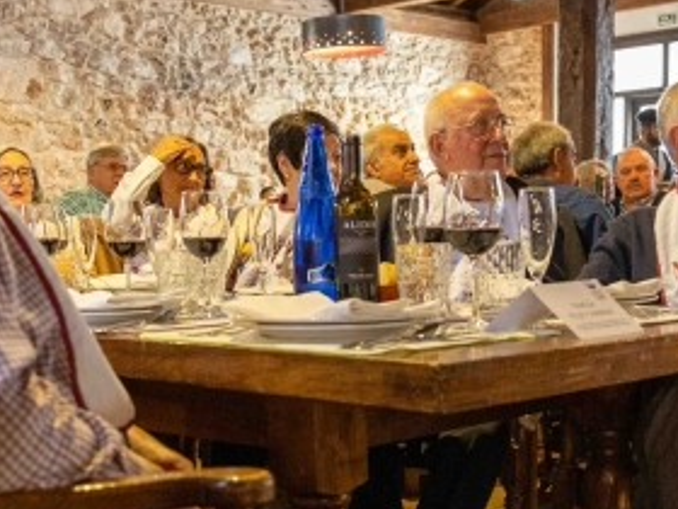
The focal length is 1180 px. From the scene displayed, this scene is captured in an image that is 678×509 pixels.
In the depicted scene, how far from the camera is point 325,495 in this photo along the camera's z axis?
1.34 meters

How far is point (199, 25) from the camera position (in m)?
9.26

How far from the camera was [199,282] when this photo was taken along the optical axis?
187cm

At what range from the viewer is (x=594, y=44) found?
6.53 metres

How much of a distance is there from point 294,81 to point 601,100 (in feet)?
12.7

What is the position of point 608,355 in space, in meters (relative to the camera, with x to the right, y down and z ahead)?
(0.31, 0.12, 1.34)

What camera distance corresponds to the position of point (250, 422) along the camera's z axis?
144cm

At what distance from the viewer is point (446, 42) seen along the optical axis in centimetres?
1125

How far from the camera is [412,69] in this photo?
1095 centimetres

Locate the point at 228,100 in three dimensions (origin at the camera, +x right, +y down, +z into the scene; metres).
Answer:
(-0.86, -1.19, 9.43)

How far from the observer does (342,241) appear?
1.76 m

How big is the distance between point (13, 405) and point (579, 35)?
19.4 feet

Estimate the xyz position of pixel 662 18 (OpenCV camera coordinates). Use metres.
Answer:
(3.00, -2.17, 11.19)

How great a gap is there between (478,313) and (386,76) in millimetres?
9248

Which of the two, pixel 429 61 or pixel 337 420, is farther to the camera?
pixel 429 61

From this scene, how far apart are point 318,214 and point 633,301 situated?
1.77 feet

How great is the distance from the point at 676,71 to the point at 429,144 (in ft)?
29.1

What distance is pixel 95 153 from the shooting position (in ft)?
18.3

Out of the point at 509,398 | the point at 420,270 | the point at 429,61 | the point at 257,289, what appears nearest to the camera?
the point at 509,398

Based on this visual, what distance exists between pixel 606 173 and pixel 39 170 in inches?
169

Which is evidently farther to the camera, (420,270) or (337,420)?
(420,270)

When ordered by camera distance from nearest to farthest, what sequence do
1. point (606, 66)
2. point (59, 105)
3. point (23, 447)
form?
1. point (23, 447)
2. point (606, 66)
3. point (59, 105)

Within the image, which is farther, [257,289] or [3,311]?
[257,289]
